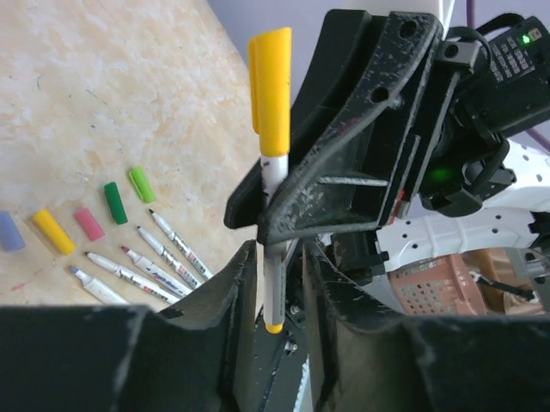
[request] Would you say the pen at (121, 270) is left or right of the gripper?
A) left B) right
[reply] A) left
[request] How far sideways must you move the gripper to be aligned with the yellow cap at (270, 49)?
[reply] left by 0.4 cm
[request] Compute the lateral displacement of the blue cap at (12, 240) from the center of the fingertips.
A) left by 20.4 cm B) right by 20.4 cm
[reply] A) left by 20.4 cm
[request] In a straight line, how far is the green cap at (138, 178) from the fingertips?
A) 26.9 cm B) 17.6 cm C) 11.5 cm D) 41.1 cm
[reply] A) 26.9 cm
[request] How far is the pen at (121, 270) beyond where the jaws currently end, along the gripper axis?
A) 15.6 cm B) 72.3 cm C) 7.3 cm D) 33.6 cm
[reply] C) 7.3 cm
[request] How far back from the lens is the blue cap at (12, 240)?
A) 25.1 cm B) 49.9 cm
[reply] A) 25.1 cm
